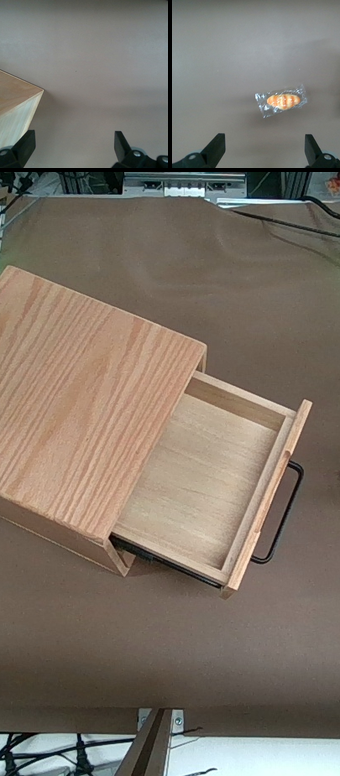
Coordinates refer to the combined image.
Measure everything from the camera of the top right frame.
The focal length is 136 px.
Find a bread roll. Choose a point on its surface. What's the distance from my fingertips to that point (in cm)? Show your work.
Where the fingertips would meet: at (264, 129), depth ≈ 16.3 cm
Bread roll: at (283, 101), depth ≈ 53.2 cm
Ahead = object depth − fingertip depth = 53.2 − 16.3 = 36.9 cm
Right of the fingertips ≈ 4.9 cm
Down from the fingertips ≈ 0.7 cm
Total distance = √(ahead² + right² + down²) = √(36.9² + 4.9² + 0.7²) = 37.2 cm
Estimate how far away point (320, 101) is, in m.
0.564
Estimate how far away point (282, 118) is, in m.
0.569
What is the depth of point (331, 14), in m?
0.523
